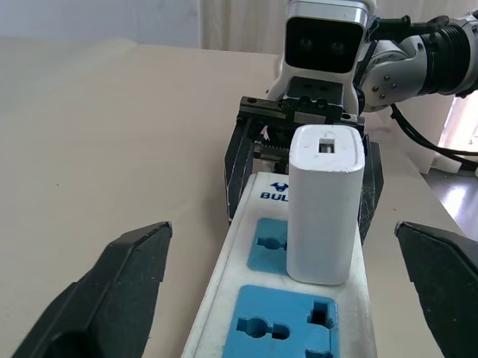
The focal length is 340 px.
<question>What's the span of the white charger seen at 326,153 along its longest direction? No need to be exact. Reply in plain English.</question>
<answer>The estimate for the length of the white charger seen at 326,153 is 2in.</answer>
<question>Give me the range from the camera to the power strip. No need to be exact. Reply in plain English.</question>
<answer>In this image, the depth of the power strip is roughly 4in.</answer>
